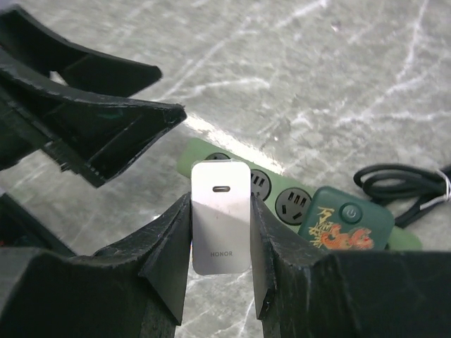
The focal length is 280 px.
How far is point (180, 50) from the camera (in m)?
0.378
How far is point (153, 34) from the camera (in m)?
0.393
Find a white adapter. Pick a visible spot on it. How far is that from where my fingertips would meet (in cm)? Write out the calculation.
Where the fingertips would meet: at (220, 201), depth ≈ 14.9 cm
White adapter: at (220, 182), depth ≈ 13.2 cm
Forward = object depth - fingertip depth = 13.2 - 14.9 = -1.7 cm
Right of the fingertips ≈ 0.0 cm
Down from the fingertips ≈ -1.1 cm
Straight-line distance = √(forward² + right² + down²) = √((-1.7)² + 0.0² + (-1.1)²) = 2.0 cm
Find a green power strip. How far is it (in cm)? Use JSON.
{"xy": [199, 151], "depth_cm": 30.9}
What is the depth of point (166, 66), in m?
0.378
